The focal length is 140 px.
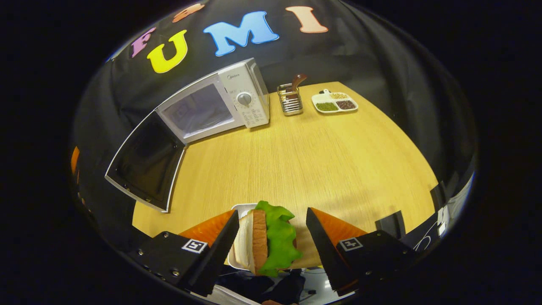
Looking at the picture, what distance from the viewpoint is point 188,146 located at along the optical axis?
48.8 centimetres

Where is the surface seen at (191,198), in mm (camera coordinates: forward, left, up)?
(310, 223, -134)

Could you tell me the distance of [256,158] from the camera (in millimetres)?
349

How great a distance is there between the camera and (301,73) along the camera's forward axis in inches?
22.08

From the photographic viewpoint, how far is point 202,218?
0.858 ft

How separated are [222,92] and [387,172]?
0.487m

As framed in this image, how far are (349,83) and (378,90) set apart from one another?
8.43 inches

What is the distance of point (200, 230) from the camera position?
8.7 centimetres

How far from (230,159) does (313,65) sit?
649 mm

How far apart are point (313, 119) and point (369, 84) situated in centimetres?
57.8

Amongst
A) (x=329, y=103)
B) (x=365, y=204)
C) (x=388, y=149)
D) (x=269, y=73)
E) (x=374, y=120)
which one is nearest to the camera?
(x=365, y=204)

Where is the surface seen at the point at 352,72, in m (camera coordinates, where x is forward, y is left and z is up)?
(0.521, -0.445, 0.524)

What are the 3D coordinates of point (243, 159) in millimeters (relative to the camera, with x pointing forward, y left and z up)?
(358, 77, -14)

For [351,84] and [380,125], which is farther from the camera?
[351,84]

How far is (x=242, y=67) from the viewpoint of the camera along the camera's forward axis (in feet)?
0.899

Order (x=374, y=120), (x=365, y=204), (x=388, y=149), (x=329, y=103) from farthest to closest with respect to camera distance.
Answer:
(x=329, y=103)
(x=374, y=120)
(x=388, y=149)
(x=365, y=204)

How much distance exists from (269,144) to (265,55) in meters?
0.535

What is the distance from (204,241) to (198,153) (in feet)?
1.410

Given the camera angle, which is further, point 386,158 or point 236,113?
point 236,113

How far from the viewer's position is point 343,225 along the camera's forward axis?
9.6 centimetres

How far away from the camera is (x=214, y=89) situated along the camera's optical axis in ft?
1.107

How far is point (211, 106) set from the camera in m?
0.436
